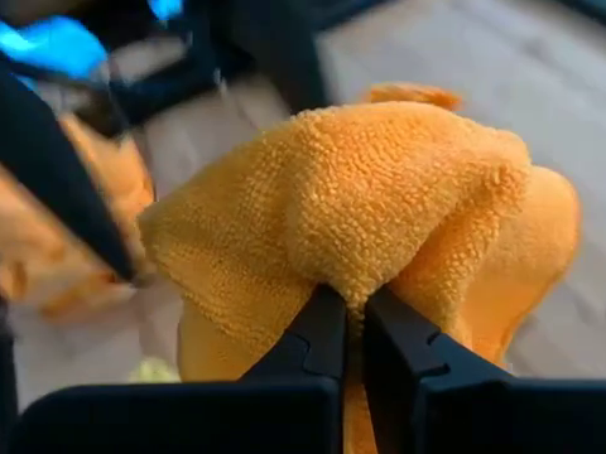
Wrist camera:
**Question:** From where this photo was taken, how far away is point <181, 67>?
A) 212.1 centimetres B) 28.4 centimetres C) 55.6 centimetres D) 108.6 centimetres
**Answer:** C

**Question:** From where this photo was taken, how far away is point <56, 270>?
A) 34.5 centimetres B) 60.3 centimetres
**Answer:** A

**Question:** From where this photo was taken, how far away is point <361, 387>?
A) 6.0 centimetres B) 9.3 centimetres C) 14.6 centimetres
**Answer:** B

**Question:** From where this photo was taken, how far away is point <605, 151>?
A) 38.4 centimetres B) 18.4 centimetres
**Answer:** A

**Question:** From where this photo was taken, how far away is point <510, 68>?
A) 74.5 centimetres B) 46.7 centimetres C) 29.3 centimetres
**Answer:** B

